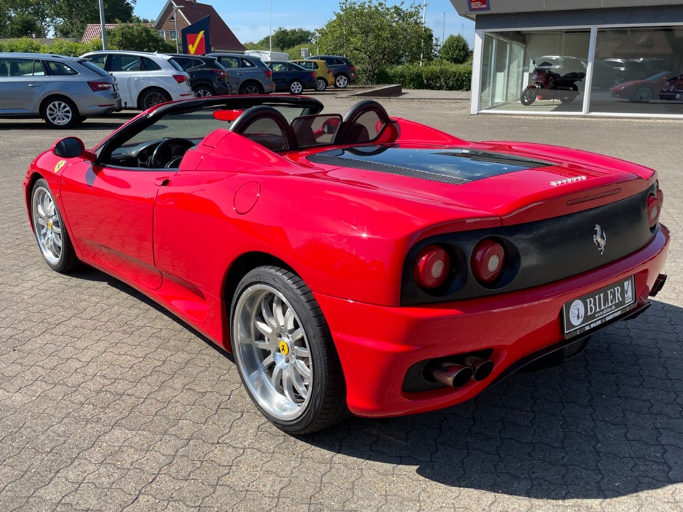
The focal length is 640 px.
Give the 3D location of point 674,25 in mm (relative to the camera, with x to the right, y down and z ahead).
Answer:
(8608, -5962, 16531)

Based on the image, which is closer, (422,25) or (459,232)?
(459,232)

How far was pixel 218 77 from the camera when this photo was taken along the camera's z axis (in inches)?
759

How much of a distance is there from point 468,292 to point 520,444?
31.6 inches

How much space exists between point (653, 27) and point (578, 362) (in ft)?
54.1

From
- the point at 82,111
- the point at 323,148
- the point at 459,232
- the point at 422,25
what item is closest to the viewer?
the point at 459,232

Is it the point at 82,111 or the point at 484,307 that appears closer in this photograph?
the point at 484,307

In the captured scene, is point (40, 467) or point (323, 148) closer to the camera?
point (40, 467)

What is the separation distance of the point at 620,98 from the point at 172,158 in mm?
16849

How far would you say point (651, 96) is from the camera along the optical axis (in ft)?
57.4

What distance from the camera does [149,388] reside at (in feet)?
10.3

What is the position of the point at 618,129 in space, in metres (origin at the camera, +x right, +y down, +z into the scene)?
(6.59, -3.02, 15.22)

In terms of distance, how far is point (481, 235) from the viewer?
7.42 ft

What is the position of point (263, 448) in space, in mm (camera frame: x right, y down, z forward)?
(-320, 792, 2633)

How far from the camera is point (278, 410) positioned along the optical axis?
2723mm

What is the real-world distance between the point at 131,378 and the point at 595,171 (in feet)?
8.05

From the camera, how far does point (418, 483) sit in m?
2.40

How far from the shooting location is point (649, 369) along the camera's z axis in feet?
10.6

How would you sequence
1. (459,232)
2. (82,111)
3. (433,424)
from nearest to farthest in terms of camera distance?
(459,232), (433,424), (82,111)

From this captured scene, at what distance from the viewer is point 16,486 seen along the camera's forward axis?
2.41 metres

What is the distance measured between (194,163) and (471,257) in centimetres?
155

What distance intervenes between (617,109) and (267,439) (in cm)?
1766

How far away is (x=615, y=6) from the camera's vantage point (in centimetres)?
1662
